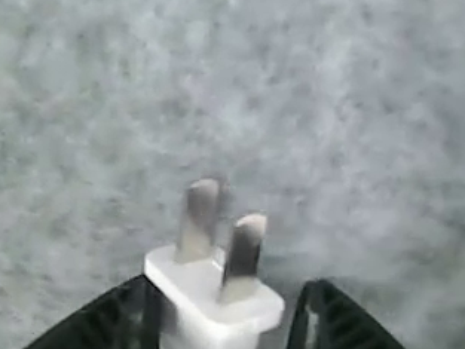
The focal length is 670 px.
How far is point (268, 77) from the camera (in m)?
0.110
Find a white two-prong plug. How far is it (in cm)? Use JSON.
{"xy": [219, 314], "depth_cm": 10.9}
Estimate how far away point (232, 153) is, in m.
0.115
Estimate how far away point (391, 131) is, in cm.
11.4
